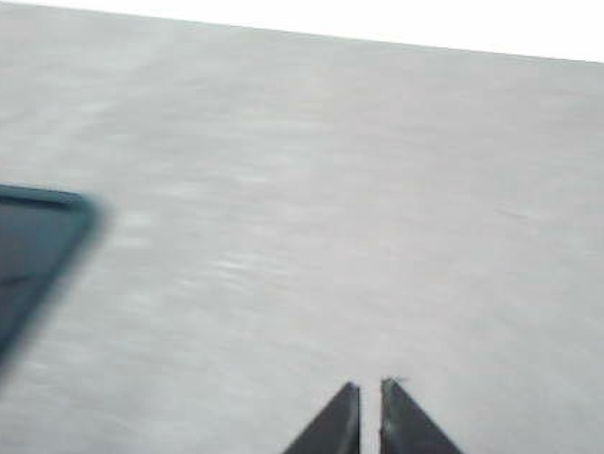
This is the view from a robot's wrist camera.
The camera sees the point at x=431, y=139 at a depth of 53 centimetres.
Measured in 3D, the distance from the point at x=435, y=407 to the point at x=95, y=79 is 43 centimetres.
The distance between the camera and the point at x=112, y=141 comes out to 52 centimetres.
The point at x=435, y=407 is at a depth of 32 centimetres.
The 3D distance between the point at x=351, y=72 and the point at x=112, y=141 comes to 24 centimetres.
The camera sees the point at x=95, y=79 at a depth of 60 centimetres.
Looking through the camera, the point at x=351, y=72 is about 63 centimetres away.
